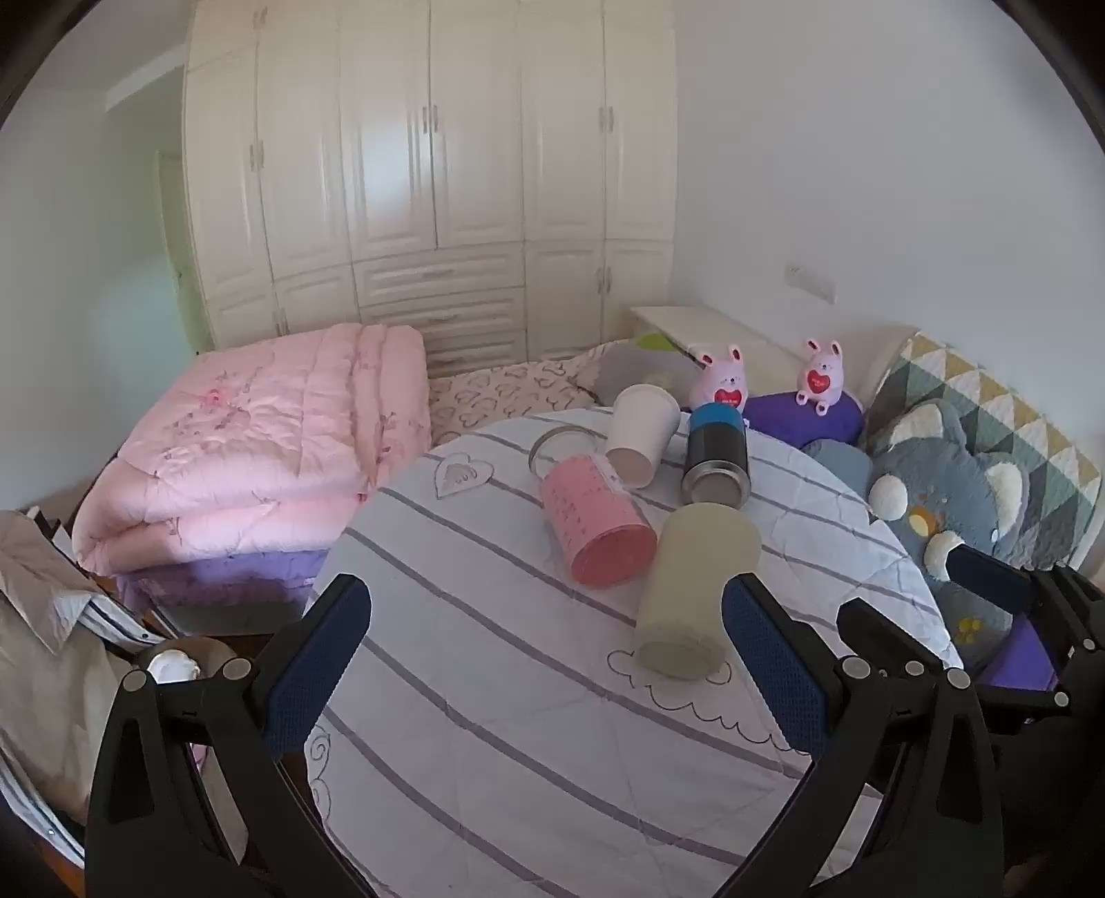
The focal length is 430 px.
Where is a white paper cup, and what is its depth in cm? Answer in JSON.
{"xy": [641, 436], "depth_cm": 38.1}
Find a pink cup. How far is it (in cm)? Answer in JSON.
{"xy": [598, 526], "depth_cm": 27.6}
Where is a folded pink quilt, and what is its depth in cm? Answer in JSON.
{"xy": [256, 443], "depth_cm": 72.9}
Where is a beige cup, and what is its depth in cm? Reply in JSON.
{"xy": [695, 588], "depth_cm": 22.9}
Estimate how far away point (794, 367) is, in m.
1.23
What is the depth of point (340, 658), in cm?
8.4
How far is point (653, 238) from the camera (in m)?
1.85
